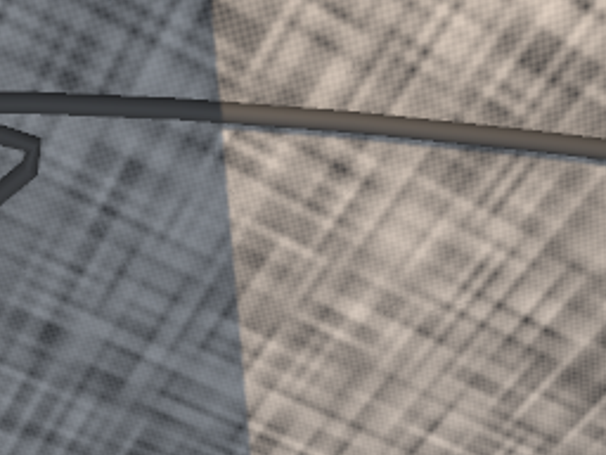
Please compare the point at (327, 453) and the point at (510, 145) and say which is nearer to the camera.

the point at (510, 145)

Work out which of the point at (136, 15) and the point at (249, 401) is closer to the camera.

the point at (136, 15)

How far does the camera sit from the point at (422, 223)?

26.2cm

Now find how far the point at (93, 36) is from the point at (249, 401).

11.3cm

What's the depth to the point at (285, 181)?

25.2cm

Find the distance between the point at (93, 36) and the camera.

22.9cm

